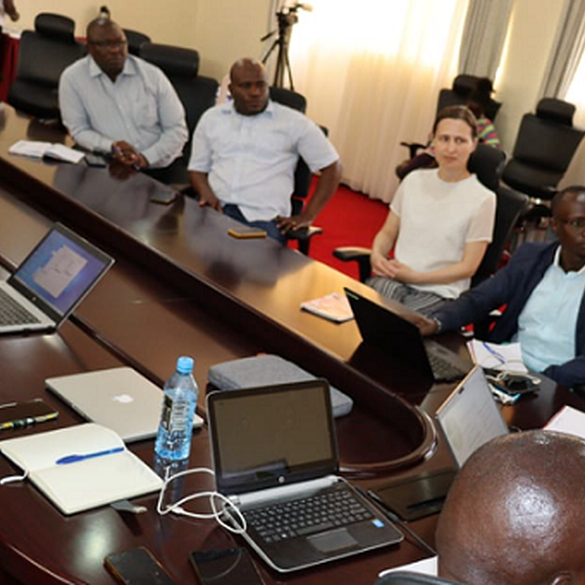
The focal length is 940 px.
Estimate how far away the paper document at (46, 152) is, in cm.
442.8
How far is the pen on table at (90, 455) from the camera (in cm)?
188.3
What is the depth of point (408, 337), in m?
2.60
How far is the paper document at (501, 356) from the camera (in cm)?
277.1
